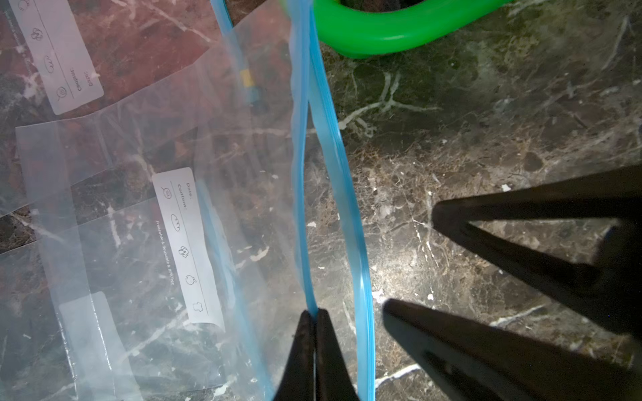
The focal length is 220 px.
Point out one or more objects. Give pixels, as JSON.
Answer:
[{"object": "clear zip-top bag", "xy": [194, 146]}]

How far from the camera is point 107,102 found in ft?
0.697

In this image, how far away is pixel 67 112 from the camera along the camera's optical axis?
21.5cm

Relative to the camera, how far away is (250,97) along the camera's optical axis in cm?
20.6

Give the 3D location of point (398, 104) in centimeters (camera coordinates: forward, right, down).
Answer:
(20.1, 7.5, -7.5)

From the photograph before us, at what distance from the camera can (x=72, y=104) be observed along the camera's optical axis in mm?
214

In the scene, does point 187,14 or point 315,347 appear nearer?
point 315,347

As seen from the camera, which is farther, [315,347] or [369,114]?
[369,114]

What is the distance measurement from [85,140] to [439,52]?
1.109 feet

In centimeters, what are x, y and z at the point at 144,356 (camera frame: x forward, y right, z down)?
(23.1, -17.5, 15.7)

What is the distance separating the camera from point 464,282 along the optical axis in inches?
8.26

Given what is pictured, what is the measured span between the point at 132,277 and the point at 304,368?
24.3 cm

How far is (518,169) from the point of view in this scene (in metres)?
0.200

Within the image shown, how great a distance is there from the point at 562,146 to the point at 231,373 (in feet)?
1.210

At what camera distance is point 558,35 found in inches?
7.49

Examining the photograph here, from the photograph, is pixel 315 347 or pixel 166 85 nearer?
pixel 315 347

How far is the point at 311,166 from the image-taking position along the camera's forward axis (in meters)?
0.209

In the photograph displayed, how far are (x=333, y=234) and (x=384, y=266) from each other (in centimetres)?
5.6
